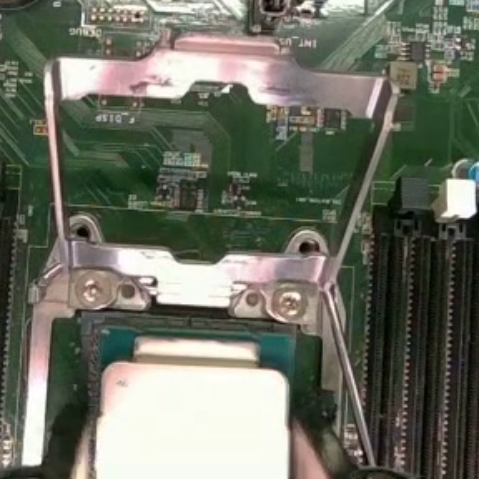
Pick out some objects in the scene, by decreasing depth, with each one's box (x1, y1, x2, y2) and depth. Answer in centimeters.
- black memory slot: [364, 213, 396, 464]; 15.8 cm
- black memory slot: [386, 221, 419, 471]; 15.7 cm
- metal CPU socket bracket: [22, 35, 398, 464]; 15.6 cm

